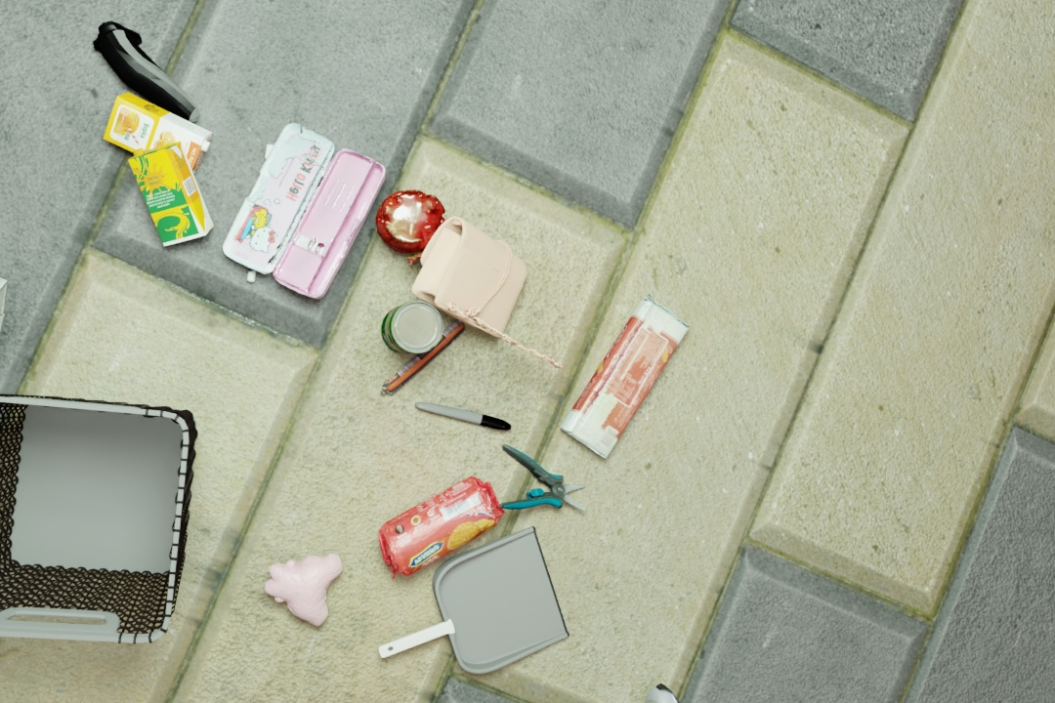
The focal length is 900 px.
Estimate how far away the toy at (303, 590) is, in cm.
117.7
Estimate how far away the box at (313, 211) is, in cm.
117.3
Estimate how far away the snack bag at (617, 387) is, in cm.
125.4
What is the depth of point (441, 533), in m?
1.156
